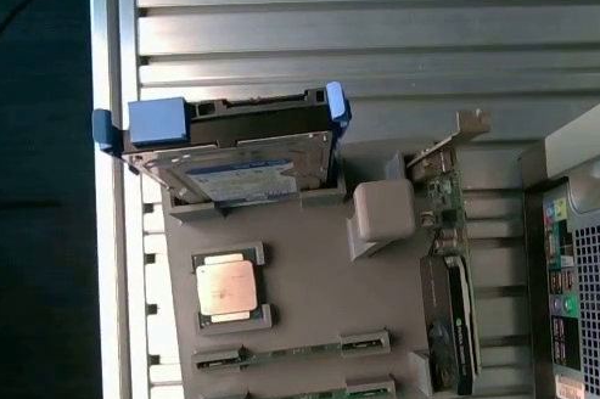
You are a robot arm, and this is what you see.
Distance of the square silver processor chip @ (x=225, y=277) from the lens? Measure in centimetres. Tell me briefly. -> The z-distance from the camera to the square silver processor chip @ (x=225, y=277) is 35.6 centimetres.
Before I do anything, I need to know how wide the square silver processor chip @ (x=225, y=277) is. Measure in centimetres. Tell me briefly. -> Side to side, the width of the square silver processor chip @ (x=225, y=277) is about 4.2 centimetres.
